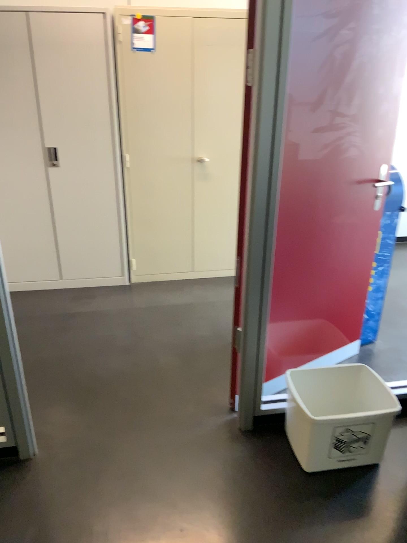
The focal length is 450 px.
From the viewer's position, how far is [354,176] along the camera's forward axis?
2.21 meters

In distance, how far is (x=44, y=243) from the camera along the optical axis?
3.33 m

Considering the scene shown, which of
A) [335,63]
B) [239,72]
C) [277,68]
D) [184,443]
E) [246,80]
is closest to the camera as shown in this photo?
[246,80]

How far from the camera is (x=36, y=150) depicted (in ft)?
10.0

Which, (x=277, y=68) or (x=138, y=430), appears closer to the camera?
(x=277, y=68)

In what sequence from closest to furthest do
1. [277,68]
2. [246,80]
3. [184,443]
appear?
[246,80] → [277,68] → [184,443]

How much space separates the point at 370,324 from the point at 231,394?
1.10 metres

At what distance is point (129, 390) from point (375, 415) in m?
1.21

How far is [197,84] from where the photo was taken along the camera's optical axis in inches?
122

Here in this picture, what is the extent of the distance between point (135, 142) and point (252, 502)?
2.38 m

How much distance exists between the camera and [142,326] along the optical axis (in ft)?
9.73

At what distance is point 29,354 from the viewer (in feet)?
8.71

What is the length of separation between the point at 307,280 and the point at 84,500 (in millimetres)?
1391

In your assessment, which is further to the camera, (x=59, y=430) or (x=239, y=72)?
(x=239, y=72)

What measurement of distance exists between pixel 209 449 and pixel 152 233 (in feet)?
6.11

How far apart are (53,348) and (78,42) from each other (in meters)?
1.90

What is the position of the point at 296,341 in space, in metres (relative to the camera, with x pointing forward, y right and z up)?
(2.40, 0.50, -0.40)

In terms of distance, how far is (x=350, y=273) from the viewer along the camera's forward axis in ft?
8.07

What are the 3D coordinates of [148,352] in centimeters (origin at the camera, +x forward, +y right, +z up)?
(270, -32, -52)

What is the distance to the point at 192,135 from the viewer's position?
325cm

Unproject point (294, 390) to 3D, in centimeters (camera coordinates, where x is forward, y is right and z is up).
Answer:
(209, 43, -58)

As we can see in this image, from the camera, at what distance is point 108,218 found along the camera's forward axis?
3322 mm

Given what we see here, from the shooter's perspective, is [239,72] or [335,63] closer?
[335,63]
